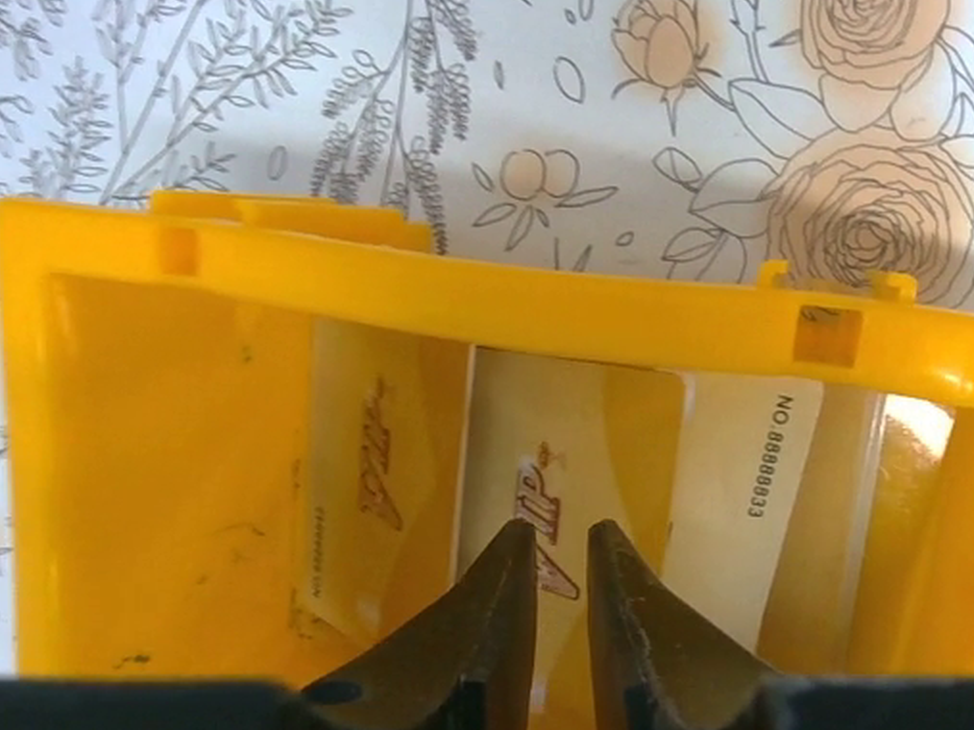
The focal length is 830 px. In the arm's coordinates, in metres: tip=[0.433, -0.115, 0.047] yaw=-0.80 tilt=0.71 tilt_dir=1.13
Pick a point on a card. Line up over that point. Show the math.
Card: at (577, 419)
Where the gripper would land: (599, 498)
Error right in the image: about -0.005 m
Error up in the image: about 0.016 m
Image right, in the arm's axes = (cos(yaw), sin(yaw)) = (cos(-0.80), sin(-0.80)) = (0.697, -0.717)
Image up, in the arm's axes = (-sin(yaw), cos(yaw)) = (0.717, 0.697)
Move = error right * image right + error up * image up = -0.005 * (0.697, -0.717) + 0.016 * (0.717, 0.697) = (0.008, 0.015) m
Target = tip + move = (0.433, -0.115) + (0.008, 0.015) = (0.441, -0.100) m
Distance to move = sqrt(0.008^2 + 0.015^2) = 0.017 m
Lined up to begin with (within 0.02 m)? 0.017 < 0.02, so yes
